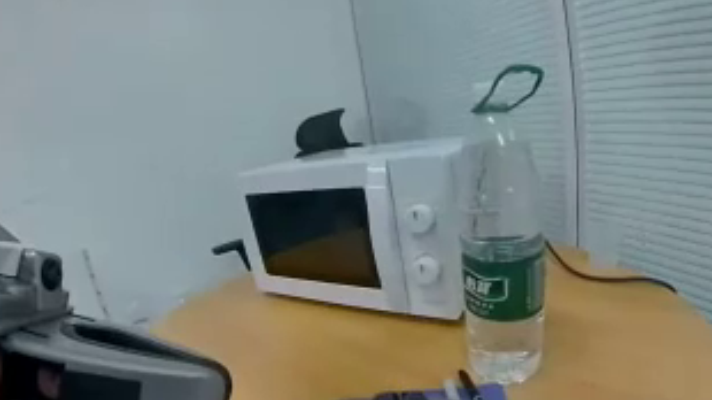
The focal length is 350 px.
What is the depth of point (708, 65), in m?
0.433
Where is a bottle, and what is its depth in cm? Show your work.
Location: (501, 237)
Edge pixels: (462, 224), (538, 224)
Size in pixels = 538 − 462 = 76 px
True size ≈ 7.2 cm
Distance = focal length × true size ÷ size in pixels = 350 × 7.2 ÷ 76 = 33.2 cm
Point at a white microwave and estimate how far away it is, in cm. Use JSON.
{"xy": [357, 228], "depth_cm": 50.7}
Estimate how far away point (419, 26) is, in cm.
109.7
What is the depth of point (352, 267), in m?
0.538
